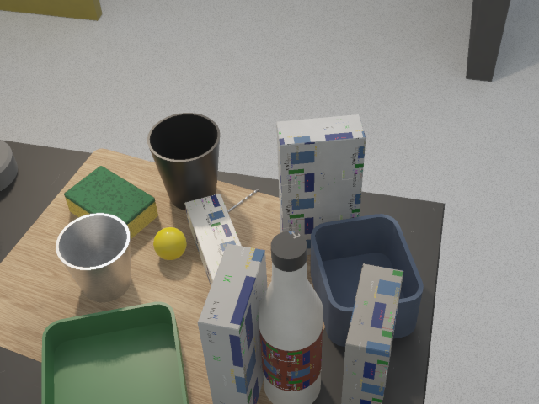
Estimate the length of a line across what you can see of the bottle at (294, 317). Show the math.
Physical size ~ 5.7 cm
Edges: (258, 317), (322, 317)
Apparent size = 322 - 258 = 64 px
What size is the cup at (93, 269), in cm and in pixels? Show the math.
Physical size ~ 9.9 cm
Edges: (93, 214), (93, 300)
Apparent size = 300 - 214 = 86 px
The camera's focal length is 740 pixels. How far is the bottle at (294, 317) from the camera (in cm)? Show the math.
Distance from the camera = focal length * physical size / apparent size = 740 * 5.7 / 64 = 65.9 cm
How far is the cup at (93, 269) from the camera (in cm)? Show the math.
Distance from the camera = focal length * physical size / apparent size = 740 * 9.9 / 86 = 85.2 cm
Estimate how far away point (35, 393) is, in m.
0.788
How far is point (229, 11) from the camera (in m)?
2.492
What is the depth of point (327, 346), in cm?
81.5
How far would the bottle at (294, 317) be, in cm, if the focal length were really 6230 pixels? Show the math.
Distance from the camera = focal length * physical size / apparent size = 6230 * 5.7 / 64 = 554.9 cm
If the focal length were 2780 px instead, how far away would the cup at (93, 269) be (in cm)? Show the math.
Distance from the camera = focal length * physical size / apparent size = 2780 * 9.9 / 86 = 320.0 cm
